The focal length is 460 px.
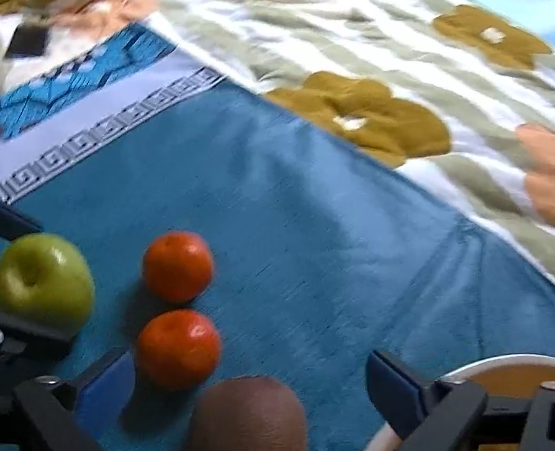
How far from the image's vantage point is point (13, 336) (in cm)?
16.3

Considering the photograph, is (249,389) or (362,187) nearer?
(249,389)

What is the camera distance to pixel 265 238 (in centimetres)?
27.5

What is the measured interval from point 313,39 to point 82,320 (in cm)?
78.4

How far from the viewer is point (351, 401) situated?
21.4 centimetres

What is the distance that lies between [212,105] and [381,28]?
0.707m

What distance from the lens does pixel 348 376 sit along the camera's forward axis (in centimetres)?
22.3

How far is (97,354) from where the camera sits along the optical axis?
215mm

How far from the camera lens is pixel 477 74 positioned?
2.690ft

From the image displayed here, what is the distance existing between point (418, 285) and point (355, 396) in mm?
82

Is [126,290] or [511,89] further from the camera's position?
[511,89]

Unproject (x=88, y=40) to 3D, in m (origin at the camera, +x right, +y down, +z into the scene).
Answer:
(-0.361, -0.365, 0.799)

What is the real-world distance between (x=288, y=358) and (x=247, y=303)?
3.9 centimetres

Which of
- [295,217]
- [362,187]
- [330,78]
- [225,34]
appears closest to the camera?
[295,217]

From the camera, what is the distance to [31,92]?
0.351 meters

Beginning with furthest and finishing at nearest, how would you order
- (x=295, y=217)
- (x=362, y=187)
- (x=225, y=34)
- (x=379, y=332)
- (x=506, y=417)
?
1. (x=225, y=34)
2. (x=362, y=187)
3. (x=295, y=217)
4. (x=379, y=332)
5. (x=506, y=417)

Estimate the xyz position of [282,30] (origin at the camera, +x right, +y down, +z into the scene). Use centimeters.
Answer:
(1.5, -38.9, 86.6)

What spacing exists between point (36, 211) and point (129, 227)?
6.7 cm

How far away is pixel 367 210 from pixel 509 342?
123mm

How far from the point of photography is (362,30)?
0.901m

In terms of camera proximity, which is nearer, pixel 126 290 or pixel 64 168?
pixel 126 290

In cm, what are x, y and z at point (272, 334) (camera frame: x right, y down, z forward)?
(-0.2, 5.6, 23.5)

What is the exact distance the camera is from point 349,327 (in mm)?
241
